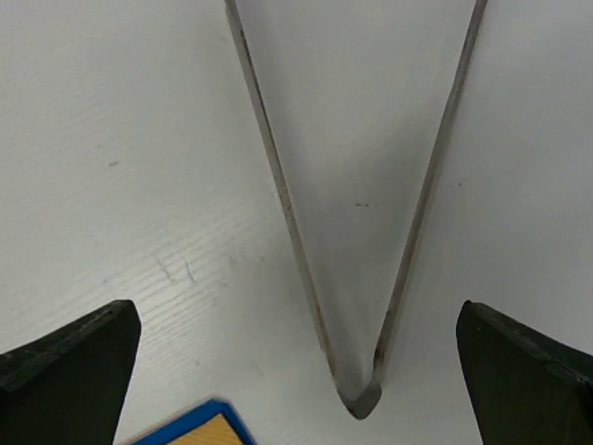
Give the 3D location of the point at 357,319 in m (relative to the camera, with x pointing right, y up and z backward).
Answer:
(0.029, -0.046, -0.252)

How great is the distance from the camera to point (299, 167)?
25.5 cm

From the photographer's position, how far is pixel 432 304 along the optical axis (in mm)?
253

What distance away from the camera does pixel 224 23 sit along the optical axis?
0.26m

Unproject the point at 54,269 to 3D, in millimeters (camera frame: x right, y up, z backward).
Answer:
(-115, -22, -251)

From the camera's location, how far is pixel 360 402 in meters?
0.25

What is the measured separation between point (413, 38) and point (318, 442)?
0.20 m

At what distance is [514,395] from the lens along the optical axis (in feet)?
0.35

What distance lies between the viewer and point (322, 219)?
0.25 metres

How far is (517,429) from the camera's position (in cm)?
10.6

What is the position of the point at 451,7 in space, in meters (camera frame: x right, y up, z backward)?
(0.074, 0.103, -0.258)

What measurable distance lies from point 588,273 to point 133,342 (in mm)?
213

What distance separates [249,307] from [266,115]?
0.298 ft

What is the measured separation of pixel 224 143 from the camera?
0.835 ft

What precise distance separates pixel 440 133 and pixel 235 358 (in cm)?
14.4

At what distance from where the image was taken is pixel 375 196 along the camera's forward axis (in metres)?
0.25

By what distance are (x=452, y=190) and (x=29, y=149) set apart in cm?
20.2

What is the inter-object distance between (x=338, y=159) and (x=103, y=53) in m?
0.12
